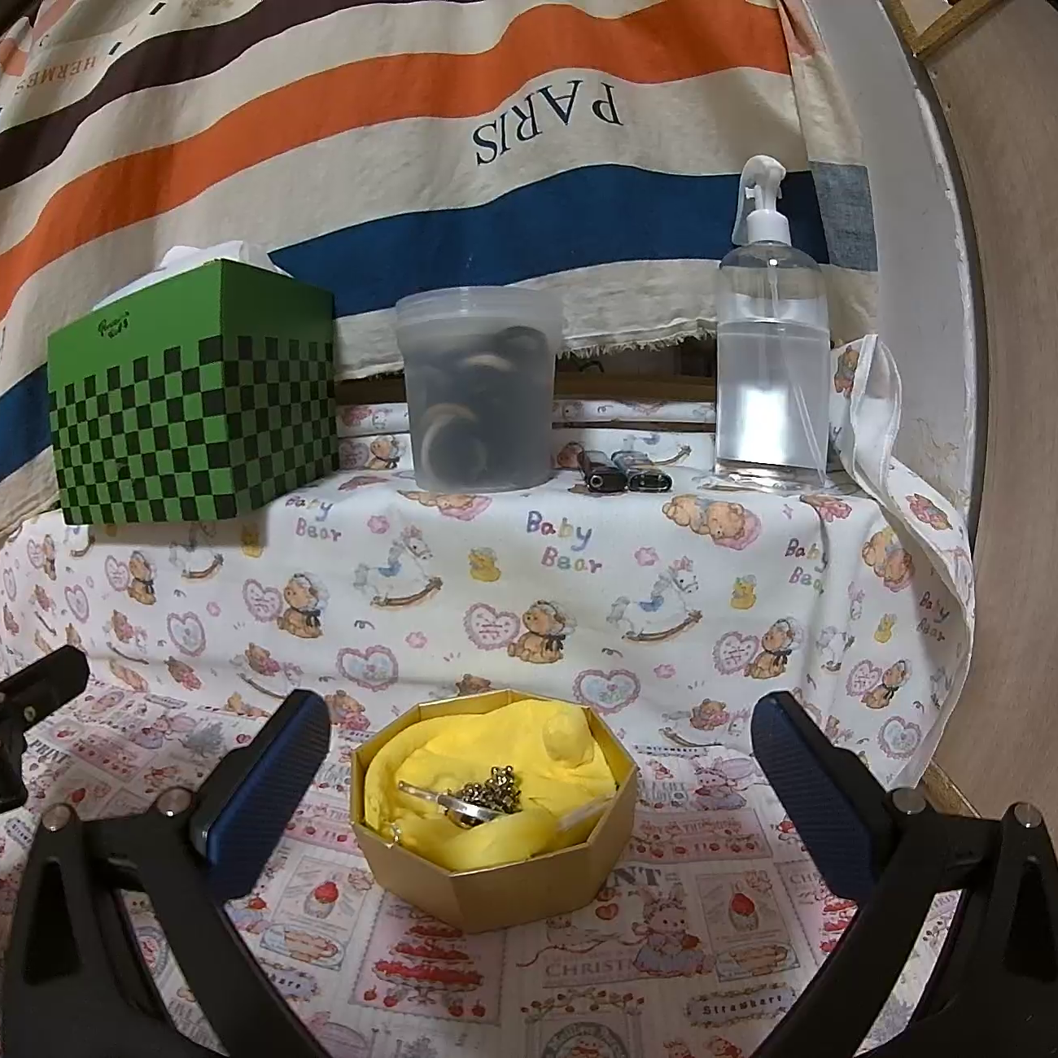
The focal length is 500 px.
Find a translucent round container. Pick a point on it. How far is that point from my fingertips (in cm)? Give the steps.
Where the fingertips would meet: pixel (547, 686), depth ≈ 12.9 cm
Translucent round container: pixel (480, 351), depth ≈ 23.0 cm
Forward = object depth - fingertip depth = 23.0 - 12.9 = 10.1 cm
Right of the fingertips ≈ -3.2 cm
Down from the fingertips ≈ -13.4 cm
Straight-line distance = sqrt(forward^2 + right^2 + down^2) = sqrt(10.1^2 + (-3.2)^2 + (-13.4)^2) = 17.1 cm
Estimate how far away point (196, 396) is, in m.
0.194
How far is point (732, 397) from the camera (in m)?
0.267
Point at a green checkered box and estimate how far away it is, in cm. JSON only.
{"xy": [190, 395], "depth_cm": 19.4}
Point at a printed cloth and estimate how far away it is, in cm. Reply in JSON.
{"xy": [399, 148], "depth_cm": 24.6}
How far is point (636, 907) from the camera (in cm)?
15.6
